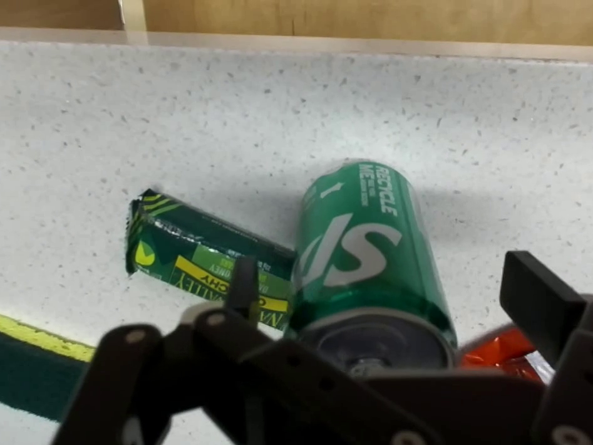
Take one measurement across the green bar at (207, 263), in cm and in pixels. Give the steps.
Physical size ≈ 4.3 cm
Endpoints: (196, 295), (224, 221)
Apparent size = √((224 − 196)² + (295 − 221)²) = 79 px
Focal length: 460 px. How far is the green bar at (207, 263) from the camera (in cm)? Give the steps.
Depth = focal length × physical size / apparent size = 460 × 4.3 / 79 = 25.0 cm
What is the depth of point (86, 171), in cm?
24.0
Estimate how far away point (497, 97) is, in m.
0.199
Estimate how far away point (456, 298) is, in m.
0.261
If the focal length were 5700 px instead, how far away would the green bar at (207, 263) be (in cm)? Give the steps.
Depth = focal length × physical size / apparent size = 5700 × 4.3 / 79 = 310.3 cm
